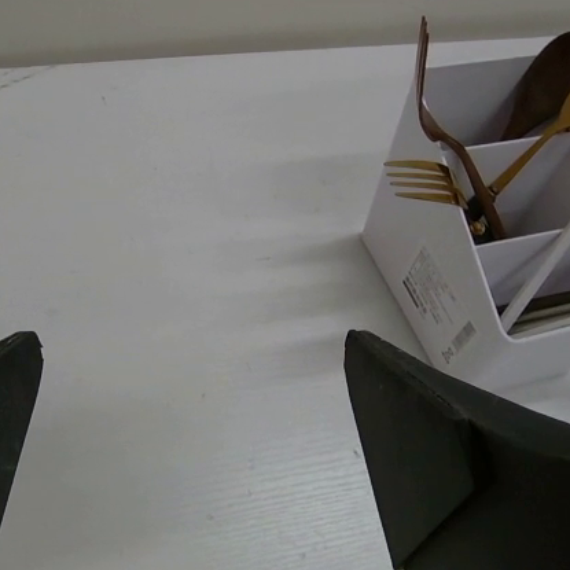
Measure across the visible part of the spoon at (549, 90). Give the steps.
Actual size: about 2.9 cm
Opposite edges: (523, 74), (564, 100)
Size in pixels = sqrt((564 - 523)^2 + (100 - 74)^2) = 49 px
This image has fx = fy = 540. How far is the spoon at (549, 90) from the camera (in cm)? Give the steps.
Distance = focal length * actual size / size in pixels = 540 * 2.9 / 49 = 32.0 cm
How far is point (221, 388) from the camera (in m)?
0.325
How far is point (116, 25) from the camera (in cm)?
51.8
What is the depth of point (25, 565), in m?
0.264
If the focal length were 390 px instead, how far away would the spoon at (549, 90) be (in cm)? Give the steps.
Distance = focal length * actual size / size in pixels = 390 * 2.9 / 49 = 23.1 cm
